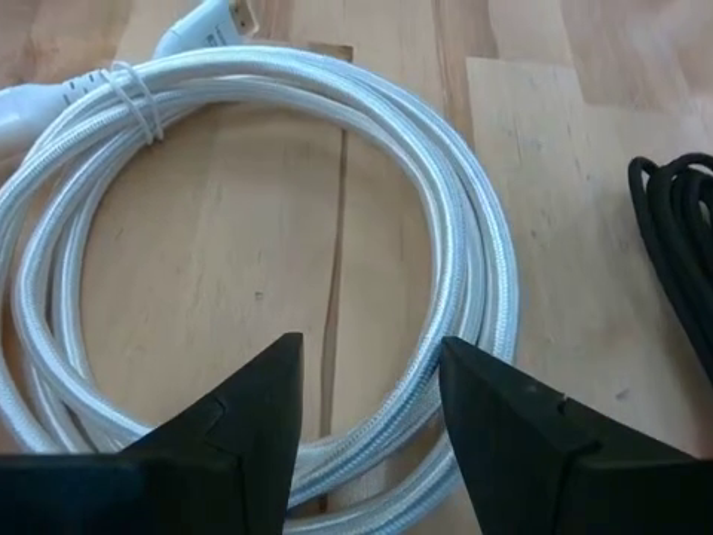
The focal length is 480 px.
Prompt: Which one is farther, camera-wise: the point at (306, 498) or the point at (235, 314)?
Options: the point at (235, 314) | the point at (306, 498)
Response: the point at (235, 314)

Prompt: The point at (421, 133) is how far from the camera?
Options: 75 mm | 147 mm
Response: 147 mm

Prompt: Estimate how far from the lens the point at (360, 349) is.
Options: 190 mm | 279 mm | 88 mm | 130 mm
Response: 130 mm

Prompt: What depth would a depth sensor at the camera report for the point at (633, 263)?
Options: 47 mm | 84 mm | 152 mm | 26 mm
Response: 152 mm

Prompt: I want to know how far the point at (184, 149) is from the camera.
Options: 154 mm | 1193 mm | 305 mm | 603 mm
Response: 154 mm

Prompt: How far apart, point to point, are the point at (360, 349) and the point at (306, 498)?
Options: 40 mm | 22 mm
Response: 40 mm

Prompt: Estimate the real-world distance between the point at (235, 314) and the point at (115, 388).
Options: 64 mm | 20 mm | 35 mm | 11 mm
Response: 35 mm

